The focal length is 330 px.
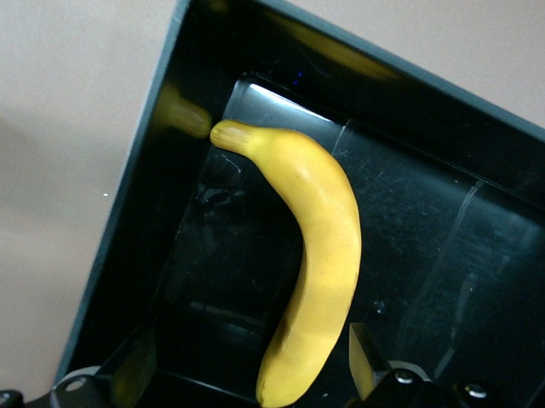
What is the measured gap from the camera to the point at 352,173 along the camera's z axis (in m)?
0.218

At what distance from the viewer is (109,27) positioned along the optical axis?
19.6 cm

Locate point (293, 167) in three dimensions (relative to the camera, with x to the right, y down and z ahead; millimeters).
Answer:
(10, -23, 190)

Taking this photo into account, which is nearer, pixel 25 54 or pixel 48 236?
pixel 25 54

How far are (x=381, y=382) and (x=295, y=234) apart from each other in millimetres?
130

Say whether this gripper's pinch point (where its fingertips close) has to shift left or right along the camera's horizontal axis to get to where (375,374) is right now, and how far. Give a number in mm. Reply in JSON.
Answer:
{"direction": "right", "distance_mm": 45}

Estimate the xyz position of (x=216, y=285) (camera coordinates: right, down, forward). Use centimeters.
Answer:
(-4.1, 5.5, 23.4)

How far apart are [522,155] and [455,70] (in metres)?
0.095

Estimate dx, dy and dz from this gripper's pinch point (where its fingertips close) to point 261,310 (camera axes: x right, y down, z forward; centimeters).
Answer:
(0.0, 1.3, 7.5)

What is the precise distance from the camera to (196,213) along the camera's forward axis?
8.70 inches

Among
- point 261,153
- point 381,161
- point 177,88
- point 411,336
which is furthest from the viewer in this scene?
point 411,336

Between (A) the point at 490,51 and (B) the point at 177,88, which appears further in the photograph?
(A) the point at 490,51

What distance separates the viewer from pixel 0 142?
0.210m

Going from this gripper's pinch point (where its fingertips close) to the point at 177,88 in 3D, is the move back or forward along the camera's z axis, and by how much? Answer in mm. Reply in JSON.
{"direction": "back", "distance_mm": 43}

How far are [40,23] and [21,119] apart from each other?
0.193 ft

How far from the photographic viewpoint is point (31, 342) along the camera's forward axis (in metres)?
0.243

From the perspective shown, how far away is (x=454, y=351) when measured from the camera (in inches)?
9.83

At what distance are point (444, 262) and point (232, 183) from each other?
6.25 inches

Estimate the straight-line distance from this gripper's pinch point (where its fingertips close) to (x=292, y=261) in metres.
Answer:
0.075

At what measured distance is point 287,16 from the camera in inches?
3.98

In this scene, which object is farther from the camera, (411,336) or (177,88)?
(411,336)

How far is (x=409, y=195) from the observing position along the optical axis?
0.222 meters

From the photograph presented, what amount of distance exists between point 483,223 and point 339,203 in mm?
114

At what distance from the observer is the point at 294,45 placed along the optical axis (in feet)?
0.404

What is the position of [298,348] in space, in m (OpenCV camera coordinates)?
(0.015, 0.089, 0.207)

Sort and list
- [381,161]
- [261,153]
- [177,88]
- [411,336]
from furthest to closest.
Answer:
[411,336] > [381,161] > [261,153] > [177,88]

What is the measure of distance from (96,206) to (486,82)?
0.873 feet
